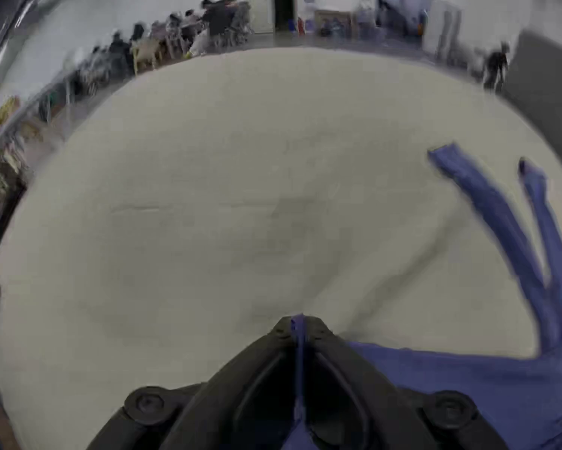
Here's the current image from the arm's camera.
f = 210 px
More than 300mm between the camera and the surface at (269, 62)? Answer yes or no.
Answer: yes
Guess how far the surface at (245, 64) is from the lens. A rough figure will do.
Answer: 547mm
Give me the range from the camera to the surface at (464, 88). A rough figure will do.
Answer: 558mm
